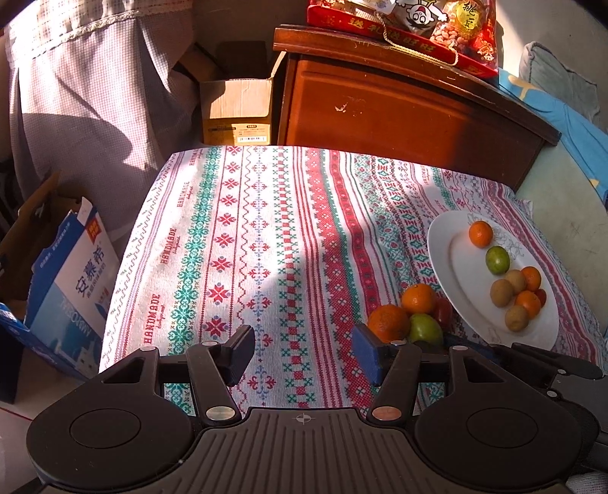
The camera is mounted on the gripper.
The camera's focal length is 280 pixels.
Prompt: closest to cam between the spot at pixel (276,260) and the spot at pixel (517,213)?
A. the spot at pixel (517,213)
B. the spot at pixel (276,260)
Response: B

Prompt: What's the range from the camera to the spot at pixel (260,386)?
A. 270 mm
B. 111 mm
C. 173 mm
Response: C

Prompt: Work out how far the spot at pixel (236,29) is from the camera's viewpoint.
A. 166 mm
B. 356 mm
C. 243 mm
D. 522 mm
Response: D

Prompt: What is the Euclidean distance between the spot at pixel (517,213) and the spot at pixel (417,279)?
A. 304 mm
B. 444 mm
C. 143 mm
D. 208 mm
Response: A

